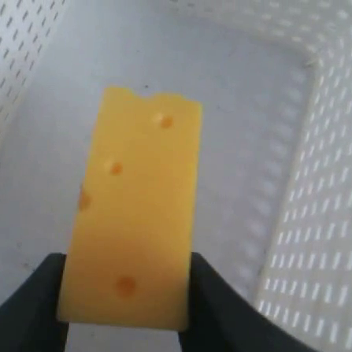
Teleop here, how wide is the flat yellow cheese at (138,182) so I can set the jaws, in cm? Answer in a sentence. That'd be about 3.1 centimeters.
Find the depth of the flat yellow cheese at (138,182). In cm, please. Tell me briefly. Maybe 10.8 centimeters.
